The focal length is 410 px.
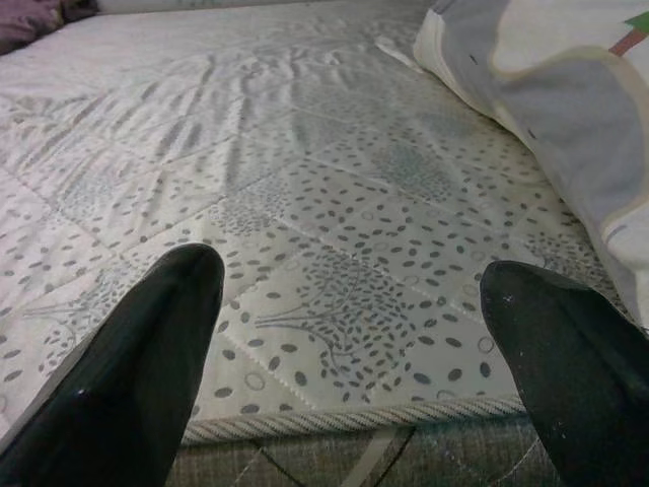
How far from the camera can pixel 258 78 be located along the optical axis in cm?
64.7

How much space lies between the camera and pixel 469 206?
34.2cm

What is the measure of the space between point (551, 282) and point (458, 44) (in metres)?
0.492

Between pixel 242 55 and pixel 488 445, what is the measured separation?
2.514 ft

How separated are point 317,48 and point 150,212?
0.579 m

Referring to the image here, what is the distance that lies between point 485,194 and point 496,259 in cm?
9.0

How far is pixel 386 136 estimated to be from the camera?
0.456 meters

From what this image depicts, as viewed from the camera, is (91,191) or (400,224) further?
(91,191)

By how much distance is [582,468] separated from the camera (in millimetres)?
67

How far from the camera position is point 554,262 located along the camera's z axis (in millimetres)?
283

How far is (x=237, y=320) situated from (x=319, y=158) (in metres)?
0.216

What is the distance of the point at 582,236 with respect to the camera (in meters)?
0.306

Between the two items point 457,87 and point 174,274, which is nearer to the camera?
point 174,274

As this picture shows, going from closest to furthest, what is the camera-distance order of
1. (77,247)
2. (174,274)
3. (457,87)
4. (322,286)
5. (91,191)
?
(174,274) < (322,286) < (77,247) < (91,191) < (457,87)

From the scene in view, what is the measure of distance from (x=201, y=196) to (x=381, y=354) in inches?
8.84

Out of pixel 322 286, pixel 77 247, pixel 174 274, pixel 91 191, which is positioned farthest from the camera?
pixel 91 191

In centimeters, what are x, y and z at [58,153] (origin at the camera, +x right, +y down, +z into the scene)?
(-29.8, -9.8, 45.5)

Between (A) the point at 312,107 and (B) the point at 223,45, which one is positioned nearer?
(A) the point at 312,107

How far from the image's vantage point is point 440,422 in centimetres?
19.7

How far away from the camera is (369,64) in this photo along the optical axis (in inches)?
27.07

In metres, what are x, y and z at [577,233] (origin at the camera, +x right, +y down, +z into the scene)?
(0.189, -0.006, 0.309)

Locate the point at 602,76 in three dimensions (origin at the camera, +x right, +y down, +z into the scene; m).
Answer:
(0.181, -0.109, 0.270)

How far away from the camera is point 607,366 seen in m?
0.061
